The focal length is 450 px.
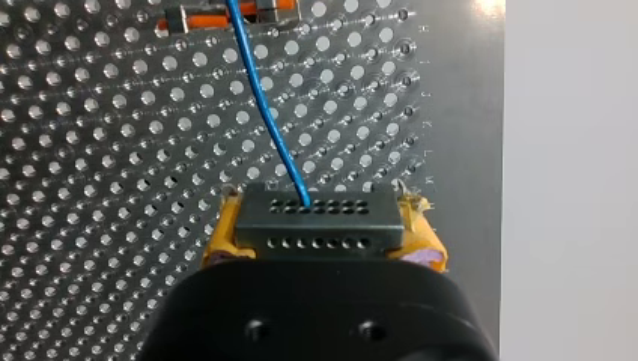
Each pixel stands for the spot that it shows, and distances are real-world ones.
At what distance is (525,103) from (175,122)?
236 millimetres

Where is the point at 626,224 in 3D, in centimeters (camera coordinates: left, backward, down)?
(-22.7, -33.2, 2.9)

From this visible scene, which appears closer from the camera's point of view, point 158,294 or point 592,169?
point 592,169

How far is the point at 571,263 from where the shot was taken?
345 millimetres

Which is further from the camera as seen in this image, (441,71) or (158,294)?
(158,294)

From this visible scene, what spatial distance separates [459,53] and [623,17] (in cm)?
10.4

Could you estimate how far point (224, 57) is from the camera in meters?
0.292

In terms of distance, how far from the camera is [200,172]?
0.321 meters

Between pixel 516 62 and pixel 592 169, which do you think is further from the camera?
pixel 592 169

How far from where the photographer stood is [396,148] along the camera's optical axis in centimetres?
30.9

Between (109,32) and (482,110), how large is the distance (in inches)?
9.68

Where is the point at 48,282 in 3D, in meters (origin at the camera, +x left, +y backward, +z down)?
(0.214, -0.361, 0.077)

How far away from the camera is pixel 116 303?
36.5cm

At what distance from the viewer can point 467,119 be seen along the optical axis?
30.0 cm

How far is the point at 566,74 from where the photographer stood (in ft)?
0.966

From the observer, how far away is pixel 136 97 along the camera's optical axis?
30.3 centimetres

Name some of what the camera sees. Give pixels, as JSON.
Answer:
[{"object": "orange-and-metal clip", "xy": [187, 20]}, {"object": "dark connector", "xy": [316, 218]}, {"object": "blue cable", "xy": [259, 101]}]

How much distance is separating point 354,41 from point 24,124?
0.767 feet
